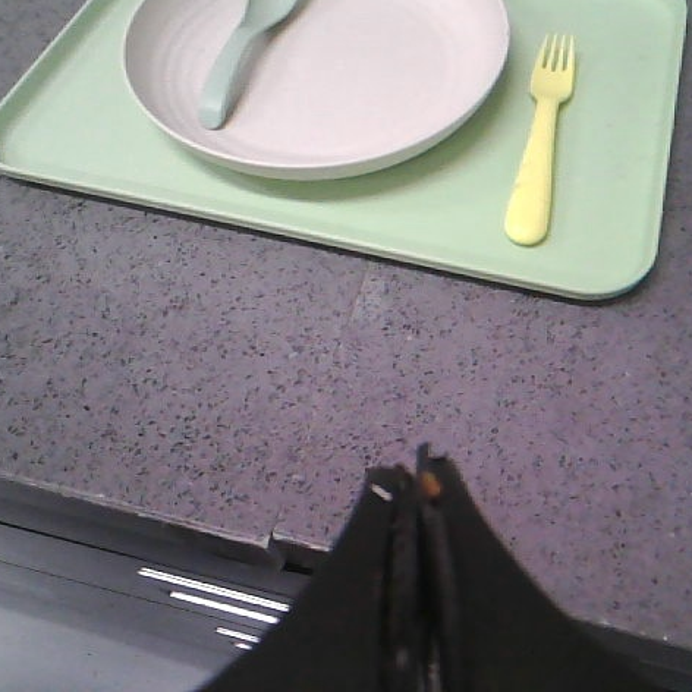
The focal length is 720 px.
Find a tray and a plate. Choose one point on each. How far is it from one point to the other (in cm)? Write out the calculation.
Tray: at (71, 128), depth: about 42.1 cm
Plate: at (370, 75), depth: about 44.3 cm
Offset in the image plane: about 17.6 cm
Depth offset = 44.3 - 42.1 = 2.2 cm
Total distance = sqrt(offset in the image plane^2 + depth offset^2) = sqrt(17.6^2 + 2.2^2) = 17.7 cm
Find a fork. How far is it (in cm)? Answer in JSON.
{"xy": [553, 75], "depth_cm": 43.5}
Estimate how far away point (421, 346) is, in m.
0.339
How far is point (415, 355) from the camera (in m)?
0.337
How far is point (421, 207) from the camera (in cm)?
38.5
